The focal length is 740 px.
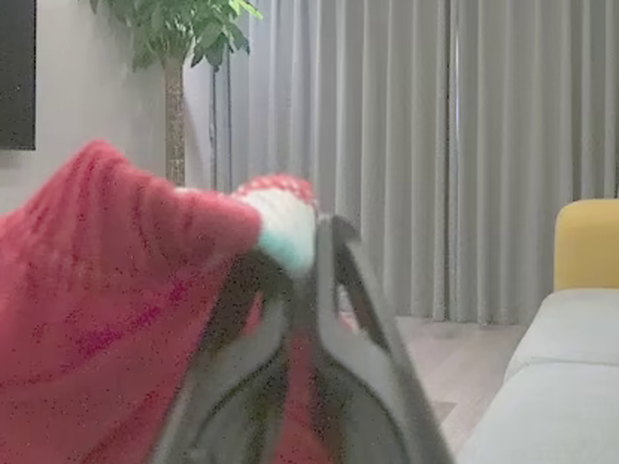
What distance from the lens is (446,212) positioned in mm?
3872

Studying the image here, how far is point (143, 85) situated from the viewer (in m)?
3.731

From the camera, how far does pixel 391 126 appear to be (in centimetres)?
396.1

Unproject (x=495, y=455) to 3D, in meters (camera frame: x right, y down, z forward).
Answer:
(0.269, 0.323, 1.094)

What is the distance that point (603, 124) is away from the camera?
3551mm

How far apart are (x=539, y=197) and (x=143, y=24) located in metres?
2.118

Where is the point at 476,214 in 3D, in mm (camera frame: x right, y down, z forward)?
(858, -95, 3816)

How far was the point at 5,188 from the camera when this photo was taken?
2939 mm

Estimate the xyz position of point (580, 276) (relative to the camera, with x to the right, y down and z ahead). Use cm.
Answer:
(101.7, 16.6, 280.1)

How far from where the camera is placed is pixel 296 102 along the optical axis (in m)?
4.169

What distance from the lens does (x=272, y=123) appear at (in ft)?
13.882

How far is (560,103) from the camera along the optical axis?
142.59 inches

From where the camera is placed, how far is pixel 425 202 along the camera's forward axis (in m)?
3.914
